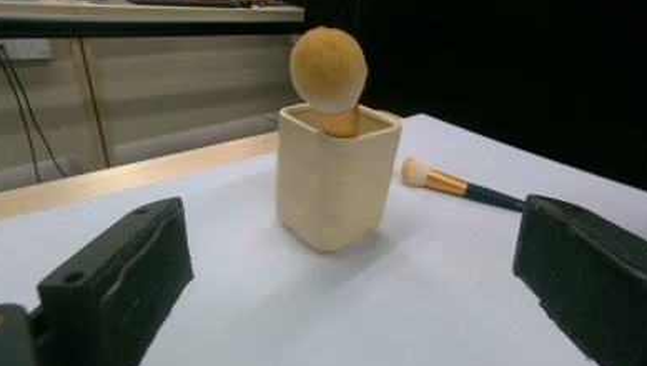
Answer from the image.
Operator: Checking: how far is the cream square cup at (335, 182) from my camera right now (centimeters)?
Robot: Approximately 27.0 centimeters.
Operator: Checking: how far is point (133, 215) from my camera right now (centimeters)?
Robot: Approximately 8.0 centimeters.
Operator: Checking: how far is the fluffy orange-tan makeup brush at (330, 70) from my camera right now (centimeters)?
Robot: Approximately 20.6 centimeters.
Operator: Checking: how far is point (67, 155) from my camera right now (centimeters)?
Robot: Approximately 126.2 centimeters.
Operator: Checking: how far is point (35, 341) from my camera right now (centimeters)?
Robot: Approximately 5.3 centimeters.
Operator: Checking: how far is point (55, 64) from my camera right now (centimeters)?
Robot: Approximately 113.7 centimeters.
